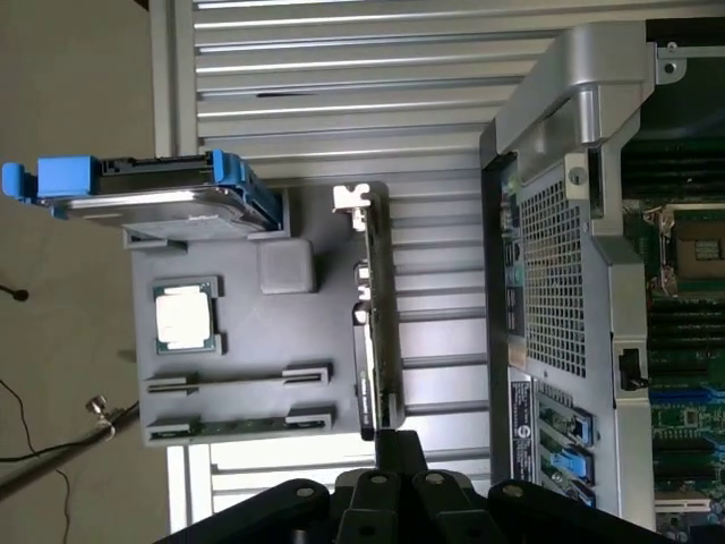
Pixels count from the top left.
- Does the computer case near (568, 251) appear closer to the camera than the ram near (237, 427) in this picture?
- Yes
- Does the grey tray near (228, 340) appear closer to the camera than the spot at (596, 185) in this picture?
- No
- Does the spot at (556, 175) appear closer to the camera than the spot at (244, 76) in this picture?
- Yes
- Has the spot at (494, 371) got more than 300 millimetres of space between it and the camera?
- Yes
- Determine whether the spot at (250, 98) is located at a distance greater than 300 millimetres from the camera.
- Yes
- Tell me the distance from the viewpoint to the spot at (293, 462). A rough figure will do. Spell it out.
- Three hundred seventy-three millimetres
